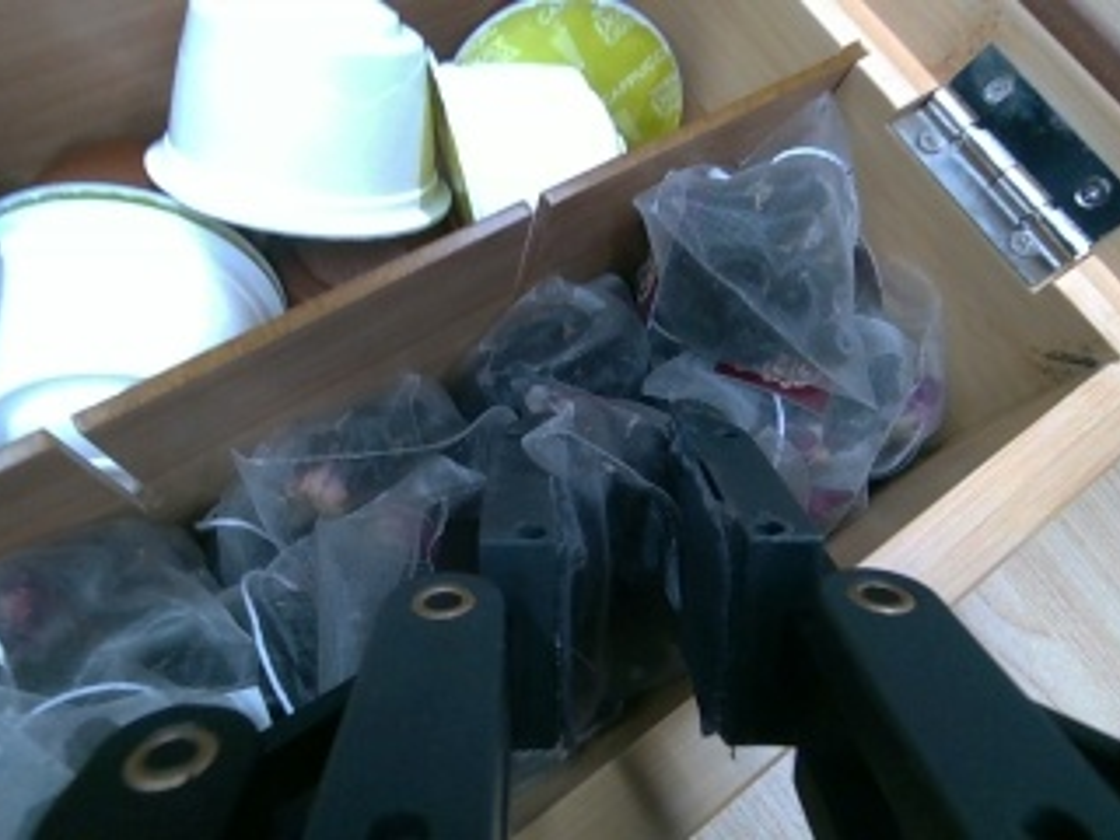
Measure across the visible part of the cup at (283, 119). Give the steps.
Real size ≈ 4.2 cm
Endpoints: (169, 119), (428, 119)
Size in the image = 428 - 169 = 259 px
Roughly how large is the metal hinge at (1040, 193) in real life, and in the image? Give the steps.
Real size ≈ 3.7 cm
Endpoints: (950, 88), (1089, 250)
Size in the image = sqrt((1089 - 950)^2 + (250 - 88)^2) = 213 px
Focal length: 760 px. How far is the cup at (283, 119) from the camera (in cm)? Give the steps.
Distance = focal length * real size / size in the image = 760 * 4.2 / 259 = 12.3 cm
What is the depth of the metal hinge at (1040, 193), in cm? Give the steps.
Distance = focal length * real size / size in the image = 760 * 3.7 / 213 = 13.2 cm
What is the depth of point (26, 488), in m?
0.092
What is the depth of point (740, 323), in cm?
11.8
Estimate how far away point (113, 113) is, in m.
0.135
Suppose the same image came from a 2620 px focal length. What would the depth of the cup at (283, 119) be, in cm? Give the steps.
Distance = focal length * real size / size in the image = 2620 * 4.2 / 259 = 42.5 cm
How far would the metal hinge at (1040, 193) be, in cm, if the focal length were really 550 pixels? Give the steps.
Distance = focal length * real size / size in the image = 550 * 3.7 / 213 = 9.6 cm
